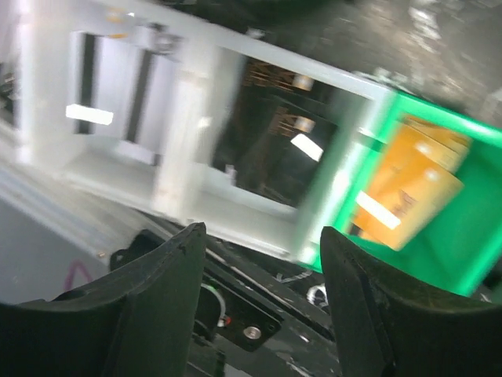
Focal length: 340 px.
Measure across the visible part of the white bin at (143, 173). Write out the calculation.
Physical span ≈ 23.7 cm
Opposite edges: (21, 61), (347, 178)
Apparent span = √((347 - 21)² + (178 - 61)²) = 346 px
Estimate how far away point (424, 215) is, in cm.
30.2
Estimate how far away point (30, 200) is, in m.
0.378
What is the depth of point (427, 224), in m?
0.314
